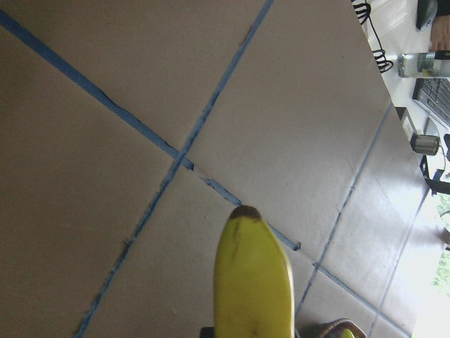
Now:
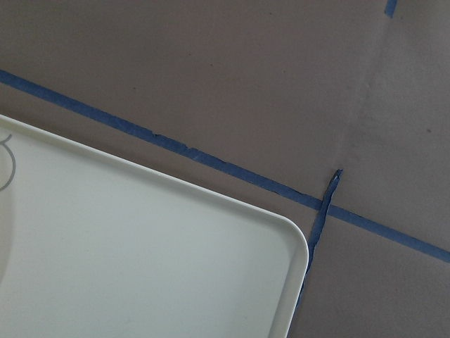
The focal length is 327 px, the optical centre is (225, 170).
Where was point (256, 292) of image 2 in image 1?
out of view
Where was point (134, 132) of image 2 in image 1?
out of view
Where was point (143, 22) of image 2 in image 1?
out of view
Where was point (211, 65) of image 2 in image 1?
out of view
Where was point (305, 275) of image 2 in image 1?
out of view
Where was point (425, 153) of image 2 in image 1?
[134, 31]
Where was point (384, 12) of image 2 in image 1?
out of view
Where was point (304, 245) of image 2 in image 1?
out of view
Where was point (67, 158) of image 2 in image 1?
out of view
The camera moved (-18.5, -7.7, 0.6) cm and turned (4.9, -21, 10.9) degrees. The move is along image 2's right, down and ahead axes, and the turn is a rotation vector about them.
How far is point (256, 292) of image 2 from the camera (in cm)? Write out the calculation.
Match in image 1: out of view, so can't triangulate
Depth ≈ 27.9 cm
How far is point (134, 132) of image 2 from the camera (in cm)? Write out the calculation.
Match in image 1: out of view, so can't triangulate
Depth ≈ 27.9 cm
